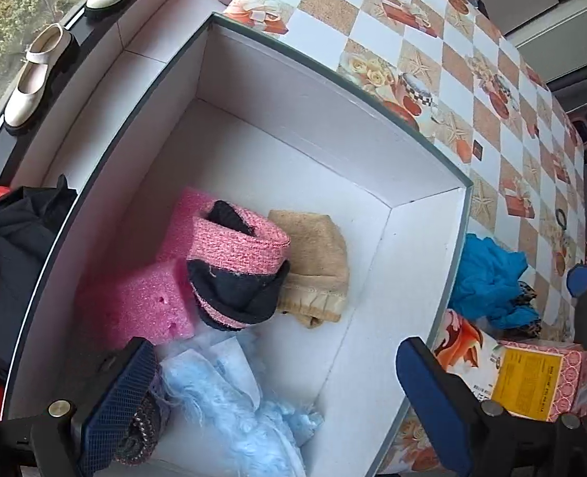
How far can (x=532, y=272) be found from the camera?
381 millimetres

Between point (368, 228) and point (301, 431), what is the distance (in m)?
0.177

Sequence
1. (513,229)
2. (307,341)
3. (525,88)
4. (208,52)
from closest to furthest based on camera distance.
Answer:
(208,52)
(307,341)
(513,229)
(525,88)

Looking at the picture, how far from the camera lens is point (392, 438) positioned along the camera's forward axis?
0.155 m

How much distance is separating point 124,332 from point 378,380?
0.166 metres

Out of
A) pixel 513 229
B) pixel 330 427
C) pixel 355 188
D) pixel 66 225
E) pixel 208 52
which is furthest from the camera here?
pixel 513 229

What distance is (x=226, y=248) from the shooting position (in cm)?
16.6

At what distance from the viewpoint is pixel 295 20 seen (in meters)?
0.279

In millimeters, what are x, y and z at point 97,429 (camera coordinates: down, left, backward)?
(47, 48, -58)

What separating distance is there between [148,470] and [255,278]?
170 millimetres

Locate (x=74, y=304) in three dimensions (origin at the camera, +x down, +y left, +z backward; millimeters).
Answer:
(40, 135, -162)

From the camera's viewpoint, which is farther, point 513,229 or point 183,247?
point 513,229

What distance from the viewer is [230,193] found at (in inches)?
9.27

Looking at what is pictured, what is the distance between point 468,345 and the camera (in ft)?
0.754

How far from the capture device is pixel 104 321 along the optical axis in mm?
167

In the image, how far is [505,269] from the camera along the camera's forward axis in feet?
0.793

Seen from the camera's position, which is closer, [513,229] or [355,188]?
[355,188]

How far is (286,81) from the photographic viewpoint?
0.607 feet

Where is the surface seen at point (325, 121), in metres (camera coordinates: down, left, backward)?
(-0.081, -0.023, -0.210)

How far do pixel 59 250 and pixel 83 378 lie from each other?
5.06 inches

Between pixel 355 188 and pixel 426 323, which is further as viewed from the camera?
pixel 355 188

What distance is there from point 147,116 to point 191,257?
0.271ft

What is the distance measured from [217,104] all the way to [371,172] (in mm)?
134
